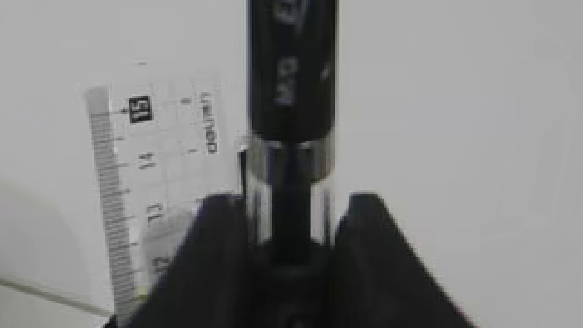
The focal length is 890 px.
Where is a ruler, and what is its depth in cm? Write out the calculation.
Pixel: (149, 180)
Edge pixels: (100, 196), (233, 177)
Apparent size = √((233 - 100)² + (196 - 177)²) = 134 px
Actual size ≈ 2.7 cm
Distance from the camera = focal length · actual size / apparent size = 890 · 2.7 / 134 = 17.9 cm
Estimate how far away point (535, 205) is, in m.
0.376
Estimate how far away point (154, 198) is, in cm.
16.9
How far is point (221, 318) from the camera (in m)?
0.087
